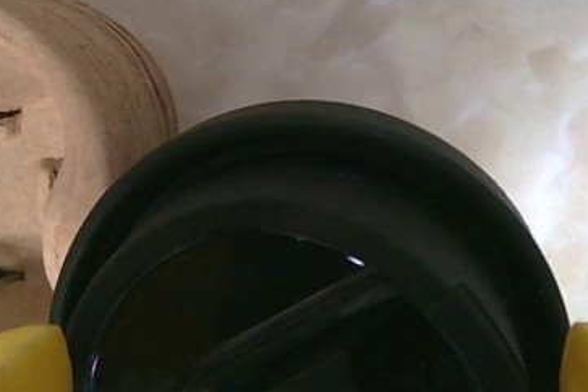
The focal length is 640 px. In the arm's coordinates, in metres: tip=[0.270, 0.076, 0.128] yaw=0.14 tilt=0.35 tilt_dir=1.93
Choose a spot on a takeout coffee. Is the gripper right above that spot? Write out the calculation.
Takeout coffee: at (310, 208)
Spot straight below the gripper: (317, 356)
Error right in the image ≈ -0.001 m
Error up in the image ≈ 0.023 m
Image right, in the arm's axes = (cos(yaw), sin(yaw)) = (cos(0.14), sin(0.14)) = (0.990, 0.140)
Image up, in the arm's axes = (-sin(yaw), cos(yaw)) = (-0.140, 0.990)
Move = error right × image right + error up × image up = -0.001 × (0.990, 0.140) + 0.023 × (-0.140, 0.990) = (-0.004, 0.023) m
New position = tip + move = (0.270, 0.076) + (-0.004, 0.023) = (0.266, 0.099) m
Distance to move = √((-0.004)² + 0.023²) = 0.023 m
Lined up (within 0.02 m)? 0.023 ≥ 0.02, so no
